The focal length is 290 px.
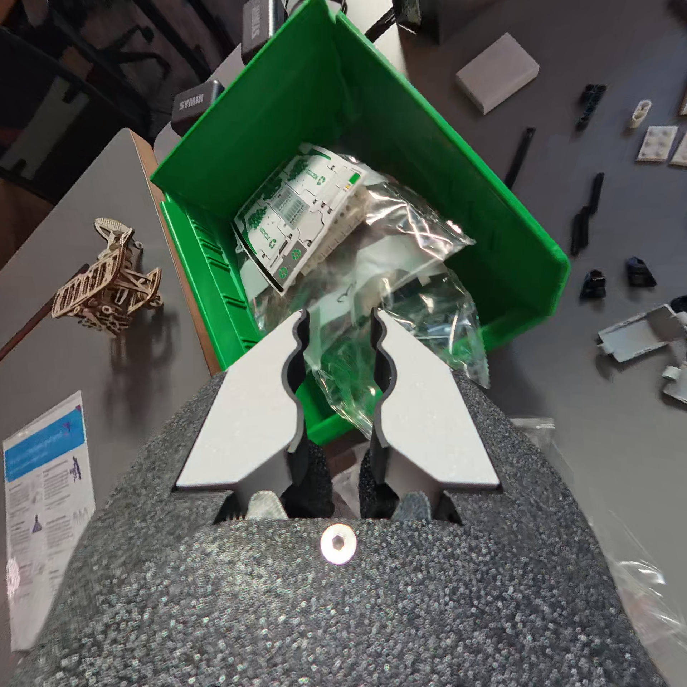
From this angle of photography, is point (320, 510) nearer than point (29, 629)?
Yes

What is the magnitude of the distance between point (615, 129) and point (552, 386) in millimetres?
204

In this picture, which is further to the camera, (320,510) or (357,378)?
(320,510)

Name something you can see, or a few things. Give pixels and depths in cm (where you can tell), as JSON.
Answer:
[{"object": "leaflet", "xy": [46, 509], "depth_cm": 39.9}, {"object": "grey block", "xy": [496, 72], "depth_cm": 25.4}, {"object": "green bin", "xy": [297, 111], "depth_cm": 28.6}, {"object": "sticker sheet", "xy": [297, 215], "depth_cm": 24.8}, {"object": "wooden model", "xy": [108, 286]}]

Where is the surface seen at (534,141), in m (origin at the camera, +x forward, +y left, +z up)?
(0.243, -0.161, 0.170)

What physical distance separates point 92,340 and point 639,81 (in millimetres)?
640

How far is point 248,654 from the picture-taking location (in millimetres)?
39

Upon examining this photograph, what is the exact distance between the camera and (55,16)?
2.918ft

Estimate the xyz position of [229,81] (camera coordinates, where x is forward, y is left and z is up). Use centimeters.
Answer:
(40.0, 15.8, 36.5)

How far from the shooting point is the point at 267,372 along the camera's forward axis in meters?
0.10

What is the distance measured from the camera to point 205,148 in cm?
27.5

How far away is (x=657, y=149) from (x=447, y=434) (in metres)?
0.29

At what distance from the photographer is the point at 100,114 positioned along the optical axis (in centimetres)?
100.0

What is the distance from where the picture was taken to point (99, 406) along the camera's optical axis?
1.256ft

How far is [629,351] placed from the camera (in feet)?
0.66

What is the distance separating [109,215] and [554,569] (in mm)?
583

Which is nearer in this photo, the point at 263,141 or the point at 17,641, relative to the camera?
the point at 263,141

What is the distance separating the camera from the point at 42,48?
109.9cm
